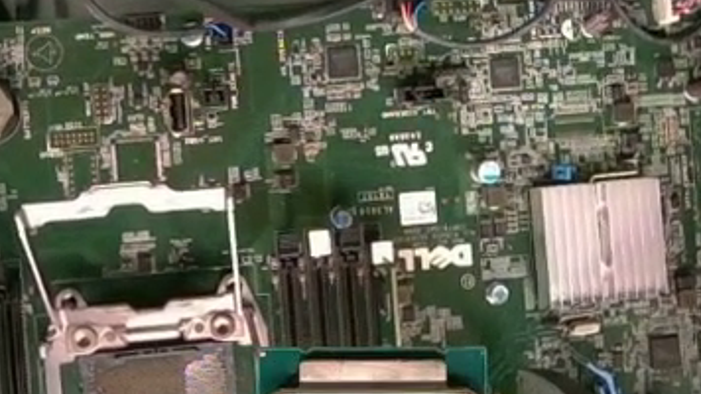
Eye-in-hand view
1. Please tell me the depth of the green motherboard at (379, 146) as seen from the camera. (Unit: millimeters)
Roughly 276 millimeters from the viewpoint.
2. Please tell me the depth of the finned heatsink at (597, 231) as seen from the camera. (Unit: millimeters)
Roughly 273 millimeters from the viewpoint.
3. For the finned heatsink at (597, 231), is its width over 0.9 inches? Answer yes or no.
Yes.
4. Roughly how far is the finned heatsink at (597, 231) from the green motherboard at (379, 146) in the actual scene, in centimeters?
It's about 8.2 centimeters.
